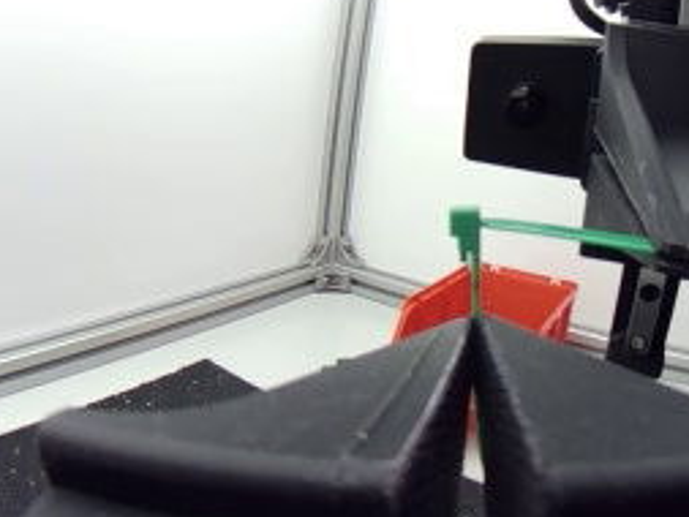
Estimate depth: the surface at <20, 431>. Give it in centimeters. 49.9 centimetres
Which one is deeper in the image, the surface at <663, 72> or the surface at <317, 28>? the surface at <317, 28>
Tell me how far into the scene the surface at <461, 44> sits, measured from the camera. Give it in centimeters. 85.0 centimetres
Estimate the camera's range to the surface at <211, 235>. Give it in centimeters. 84.1 centimetres
Compute the depth of the surface at <107, 129> in camera coordinates. Give it in centimeters. 66.0 centimetres
Compute the depth of the surface at <241, 28> in camera coordinates. Give it in centimeters. 77.6 centimetres
Could you work out the distance between the surface at <211, 235> and the surface at <107, 129> (centimeters)? 22.9 centimetres
